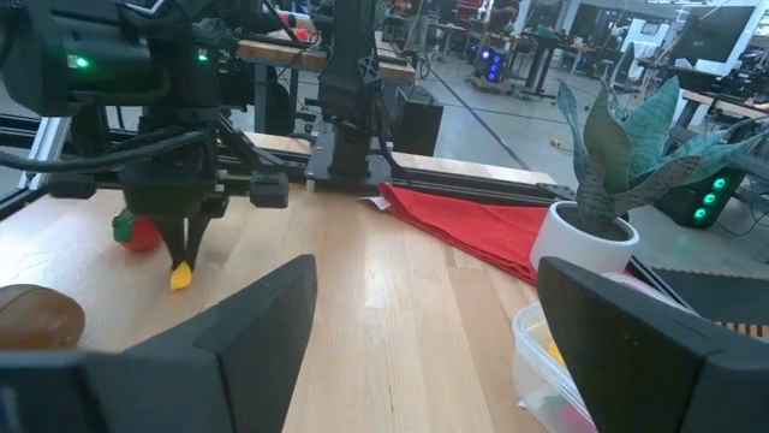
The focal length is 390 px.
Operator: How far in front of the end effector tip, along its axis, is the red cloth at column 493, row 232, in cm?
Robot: 39.2 centimetres
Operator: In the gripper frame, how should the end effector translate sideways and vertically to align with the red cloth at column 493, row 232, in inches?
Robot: 5.5 inches right and 6.2 inches down
